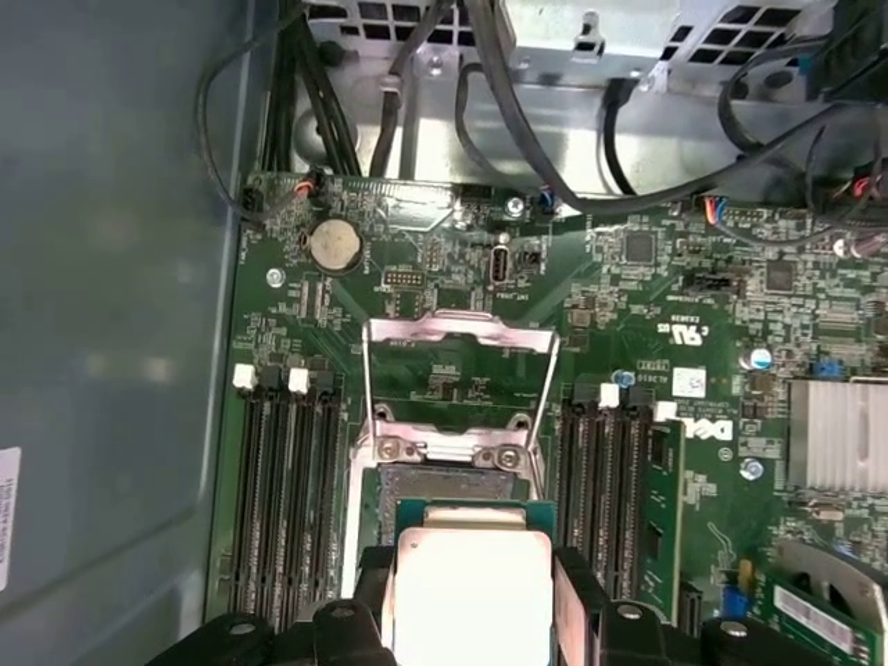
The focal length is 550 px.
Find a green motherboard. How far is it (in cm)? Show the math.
Position in the image: (686, 329)
Endpoints: (225, 401), (788, 401)
Size in the image = 788 - 225 = 563 px
Real size ≈ 22.5 cm
Distance from the camera = focal length · real size / size in the image = 550 · 22.5 / 563 = 22.0 cm
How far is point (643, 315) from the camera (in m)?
0.222
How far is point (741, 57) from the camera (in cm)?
22.9
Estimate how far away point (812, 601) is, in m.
0.170
